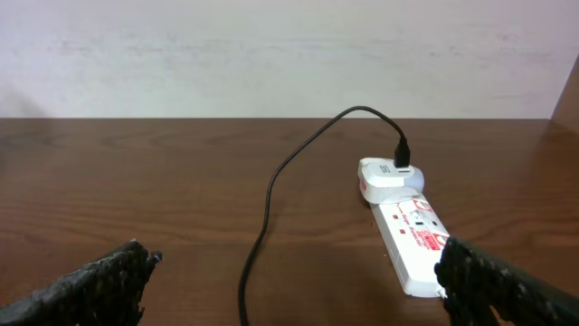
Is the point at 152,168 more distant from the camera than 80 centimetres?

no

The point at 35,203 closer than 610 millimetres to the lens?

yes

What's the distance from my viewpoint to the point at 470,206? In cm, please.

38.1 centimetres

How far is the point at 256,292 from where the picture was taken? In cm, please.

27.4 centimetres

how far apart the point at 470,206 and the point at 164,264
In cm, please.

37.9 centimetres

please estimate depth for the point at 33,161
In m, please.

0.486 metres

